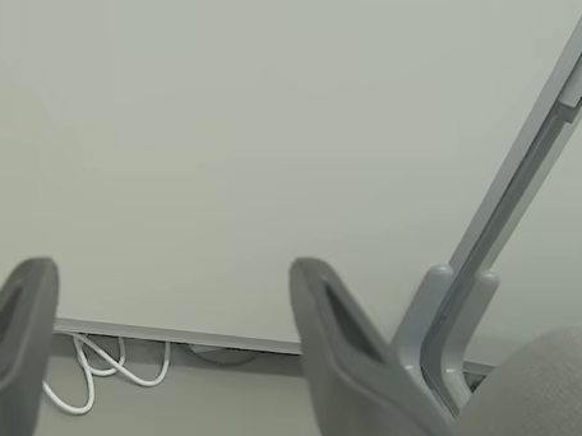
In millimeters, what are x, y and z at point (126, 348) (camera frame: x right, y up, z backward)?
(-238, -192, -883)

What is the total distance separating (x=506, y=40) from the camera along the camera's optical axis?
763 millimetres

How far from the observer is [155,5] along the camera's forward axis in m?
0.621

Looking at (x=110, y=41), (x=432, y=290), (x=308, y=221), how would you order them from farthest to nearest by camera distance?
(x=432, y=290) > (x=308, y=221) > (x=110, y=41)

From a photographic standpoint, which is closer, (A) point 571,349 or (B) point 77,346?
(A) point 571,349

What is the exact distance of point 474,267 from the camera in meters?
0.933

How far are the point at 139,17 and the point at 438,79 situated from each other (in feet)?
1.163

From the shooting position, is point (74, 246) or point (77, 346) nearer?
point (74, 246)

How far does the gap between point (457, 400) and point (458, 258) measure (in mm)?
213

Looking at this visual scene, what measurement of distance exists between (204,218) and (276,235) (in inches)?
3.89

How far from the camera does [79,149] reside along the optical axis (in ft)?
2.201

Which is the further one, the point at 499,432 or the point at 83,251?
the point at 83,251

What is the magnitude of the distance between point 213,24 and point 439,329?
1.913ft

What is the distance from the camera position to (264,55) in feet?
2.241

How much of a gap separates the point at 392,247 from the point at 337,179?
0.472 ft

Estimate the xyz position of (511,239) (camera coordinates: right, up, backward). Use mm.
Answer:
(306, -30, -928)

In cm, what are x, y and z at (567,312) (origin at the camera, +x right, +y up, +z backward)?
(42.6, -14.9, -103.3)

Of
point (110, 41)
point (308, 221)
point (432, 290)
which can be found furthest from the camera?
point (432, 290)

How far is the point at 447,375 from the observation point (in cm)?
98.2

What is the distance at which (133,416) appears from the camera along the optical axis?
775 millimetres

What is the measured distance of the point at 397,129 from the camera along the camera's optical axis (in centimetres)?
77.9

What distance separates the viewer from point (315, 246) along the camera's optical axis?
2.720 ft

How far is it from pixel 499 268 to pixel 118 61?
0.622 metres
